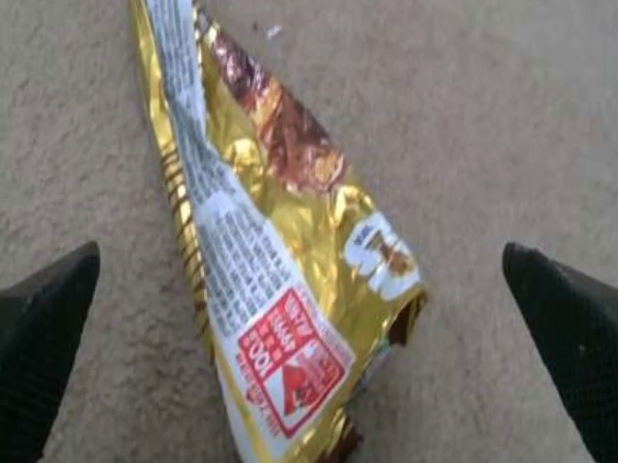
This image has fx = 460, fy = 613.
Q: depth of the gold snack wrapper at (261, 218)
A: I'd estimate 16.7 cm.
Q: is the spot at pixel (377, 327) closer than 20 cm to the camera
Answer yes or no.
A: yes
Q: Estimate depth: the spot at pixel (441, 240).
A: Approximately 21.1 cm.
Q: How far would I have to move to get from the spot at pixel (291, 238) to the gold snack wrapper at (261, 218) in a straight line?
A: It comes to 1.3 cm.
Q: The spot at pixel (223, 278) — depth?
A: Around 16.1 cm.
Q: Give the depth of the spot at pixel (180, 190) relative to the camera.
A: That's 16.1 cm.
